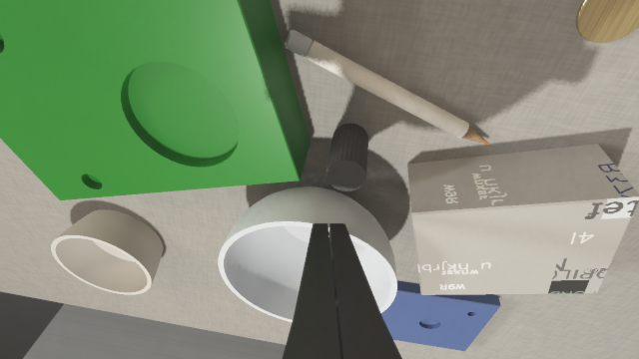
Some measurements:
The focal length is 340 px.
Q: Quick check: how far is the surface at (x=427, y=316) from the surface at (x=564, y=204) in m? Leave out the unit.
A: 0.157
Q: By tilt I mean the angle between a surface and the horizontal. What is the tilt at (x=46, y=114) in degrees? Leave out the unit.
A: 0
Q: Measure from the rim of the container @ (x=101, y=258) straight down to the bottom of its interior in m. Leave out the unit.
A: 0.025
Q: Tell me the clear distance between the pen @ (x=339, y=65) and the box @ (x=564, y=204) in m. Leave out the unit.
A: 0.009
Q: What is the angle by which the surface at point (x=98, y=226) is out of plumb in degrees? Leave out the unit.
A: 10
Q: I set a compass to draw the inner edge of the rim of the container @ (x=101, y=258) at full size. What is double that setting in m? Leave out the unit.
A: 0.064
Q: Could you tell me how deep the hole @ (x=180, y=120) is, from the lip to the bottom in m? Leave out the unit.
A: 0.006
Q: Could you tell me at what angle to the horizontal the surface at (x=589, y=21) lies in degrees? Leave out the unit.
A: 0
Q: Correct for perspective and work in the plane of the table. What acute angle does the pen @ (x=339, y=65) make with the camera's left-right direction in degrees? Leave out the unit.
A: 25
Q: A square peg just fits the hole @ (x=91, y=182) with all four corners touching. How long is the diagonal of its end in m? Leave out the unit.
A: 0.011
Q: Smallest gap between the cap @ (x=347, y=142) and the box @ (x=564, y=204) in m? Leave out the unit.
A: 0.024
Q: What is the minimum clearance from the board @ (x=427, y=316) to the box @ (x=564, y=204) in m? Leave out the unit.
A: 0.044
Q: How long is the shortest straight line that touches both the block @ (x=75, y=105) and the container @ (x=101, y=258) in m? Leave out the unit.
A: 0.036
